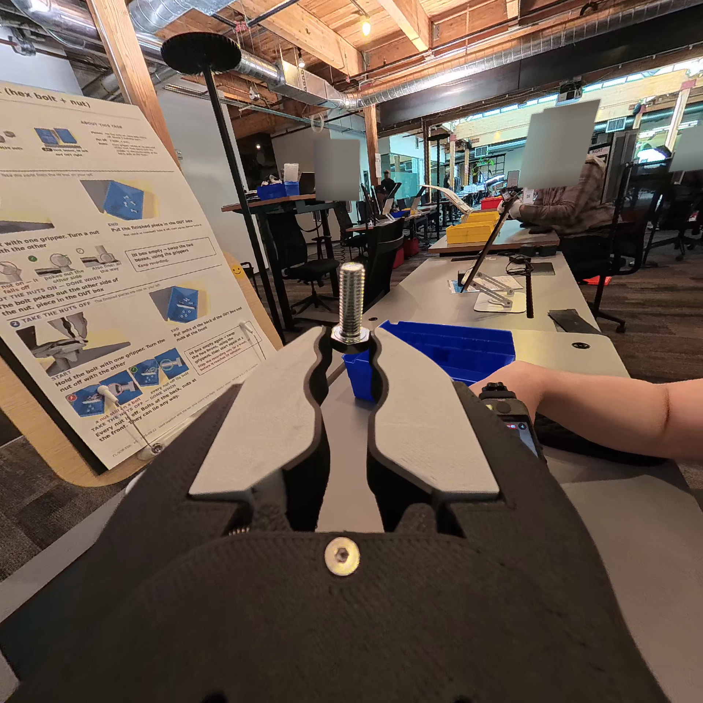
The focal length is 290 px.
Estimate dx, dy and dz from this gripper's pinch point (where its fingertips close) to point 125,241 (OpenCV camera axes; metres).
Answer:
(-0.292, -0.134, 0.238)

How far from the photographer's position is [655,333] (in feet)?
6.72

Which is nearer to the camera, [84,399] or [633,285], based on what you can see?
[84,399]

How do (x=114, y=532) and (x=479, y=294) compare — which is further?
(x=479, y=294)

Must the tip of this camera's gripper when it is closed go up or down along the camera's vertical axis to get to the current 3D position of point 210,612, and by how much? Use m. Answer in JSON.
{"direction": "down", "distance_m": 0.048}

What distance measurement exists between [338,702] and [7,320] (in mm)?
432

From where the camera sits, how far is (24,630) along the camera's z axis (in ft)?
1.06

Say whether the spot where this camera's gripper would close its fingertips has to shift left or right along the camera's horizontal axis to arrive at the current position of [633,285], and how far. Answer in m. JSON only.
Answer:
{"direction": "right", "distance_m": 2.751}

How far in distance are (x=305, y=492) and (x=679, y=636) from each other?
40.8 centimetres

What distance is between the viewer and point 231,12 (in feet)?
10.50

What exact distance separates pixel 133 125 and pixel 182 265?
211mm

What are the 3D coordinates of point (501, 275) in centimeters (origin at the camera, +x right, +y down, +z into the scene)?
(72.6, -36.5, 142.4)

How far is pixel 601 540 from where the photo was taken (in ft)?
1.08

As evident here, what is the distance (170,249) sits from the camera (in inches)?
16.70

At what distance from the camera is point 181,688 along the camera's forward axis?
0.124 feet

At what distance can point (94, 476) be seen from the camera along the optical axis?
1.051 ft

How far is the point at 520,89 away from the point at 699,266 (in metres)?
3.84

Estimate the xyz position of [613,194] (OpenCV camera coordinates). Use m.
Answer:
(1.356, -0.811, 1.528)

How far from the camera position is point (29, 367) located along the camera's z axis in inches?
11.76

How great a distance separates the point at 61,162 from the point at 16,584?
523 millimetres

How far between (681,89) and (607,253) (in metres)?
5.77

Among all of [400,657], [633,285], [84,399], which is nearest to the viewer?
[400,657]

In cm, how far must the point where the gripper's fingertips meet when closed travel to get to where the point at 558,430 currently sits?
47.0

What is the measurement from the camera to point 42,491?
1.50 metres

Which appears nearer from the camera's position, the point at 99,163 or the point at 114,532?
the point at 114,532

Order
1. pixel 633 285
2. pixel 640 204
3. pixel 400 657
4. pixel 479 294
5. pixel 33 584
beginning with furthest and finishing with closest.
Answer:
pixel 633 285 > pixel 640 204 > pixel 479 294 > pixel 33 584 > pixel 400 657

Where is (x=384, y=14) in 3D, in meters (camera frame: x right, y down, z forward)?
(0.477, -4.851, 4.249)
